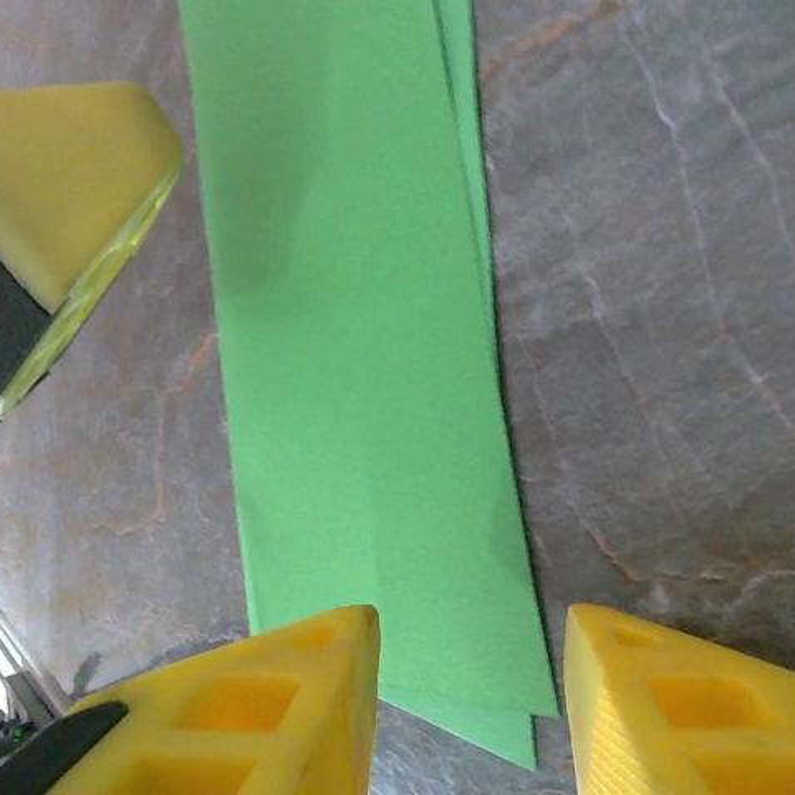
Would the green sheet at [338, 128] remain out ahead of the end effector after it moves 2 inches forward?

yes

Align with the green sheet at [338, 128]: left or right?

left

